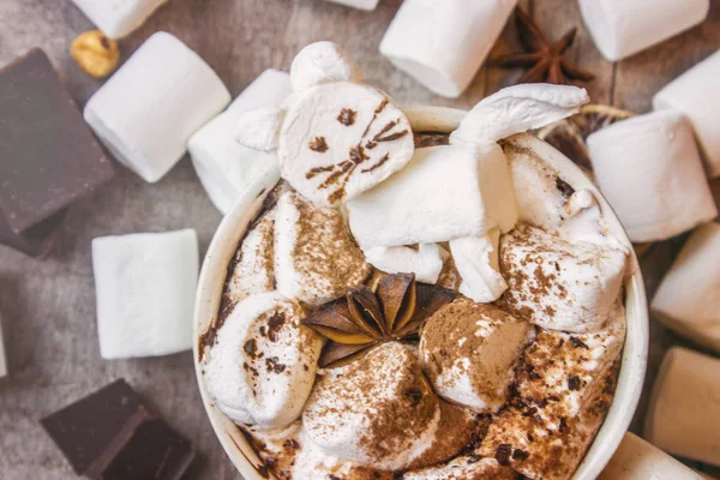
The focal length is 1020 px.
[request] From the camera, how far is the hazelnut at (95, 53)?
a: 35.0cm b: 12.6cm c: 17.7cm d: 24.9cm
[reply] d
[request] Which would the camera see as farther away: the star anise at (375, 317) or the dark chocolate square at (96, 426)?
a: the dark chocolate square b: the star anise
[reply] a
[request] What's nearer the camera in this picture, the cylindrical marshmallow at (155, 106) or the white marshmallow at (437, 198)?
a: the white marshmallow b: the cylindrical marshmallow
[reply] a
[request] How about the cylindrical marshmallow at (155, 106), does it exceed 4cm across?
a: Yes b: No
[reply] b
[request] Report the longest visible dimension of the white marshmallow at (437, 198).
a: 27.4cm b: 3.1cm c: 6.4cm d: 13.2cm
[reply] b
